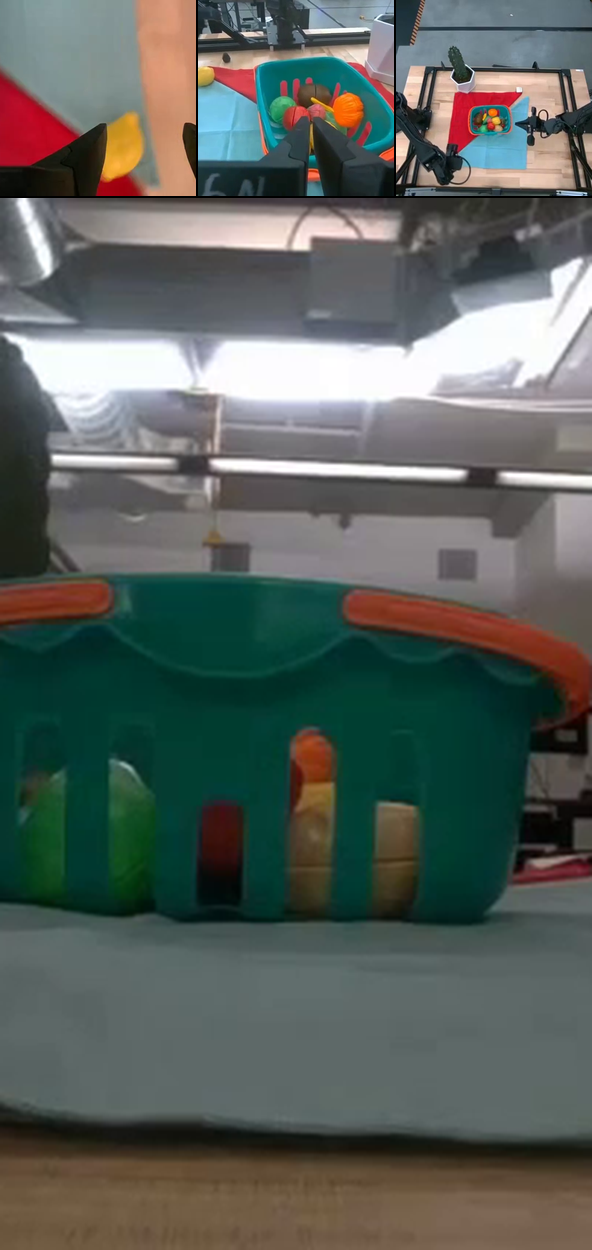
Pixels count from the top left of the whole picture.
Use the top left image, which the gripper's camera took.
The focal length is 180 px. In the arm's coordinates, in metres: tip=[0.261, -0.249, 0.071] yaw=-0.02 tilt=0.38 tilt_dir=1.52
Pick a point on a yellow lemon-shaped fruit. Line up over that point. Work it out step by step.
Yellow lemon-shaped fruit: at (121, 147)
Going straight down, the gripper lands at: (135, 123)
Gap right in the picture ≈ -0.013 m
Gap up in the picture ≈ -0.019 m
Picture right, in the arm's axes = (cos(yaw), sin(yaw)) = (cos(-0.02), sin(-0.02)) = (1.000, -0.020)
Picture up, in the arm's axes = (-sin(yaw), cos(yaw)) = (0.020, 1.000)
Move = gap right · picture right + gap up · picture up = -0.013 · (1.000, -0.020) + (-0.019) · (0.020, 1.000) = (-0.013, -0.019) m
New position = tip + move = (0.261, -0.249) + (-0.013, -0.019) = (0.248, -0.268) m
Distance to move = √((-0.013)² + (-0.019)²) = 0.023 m
Lined up to begin with (within 0.02 m)? 0.023 ≥ 0.02, so no
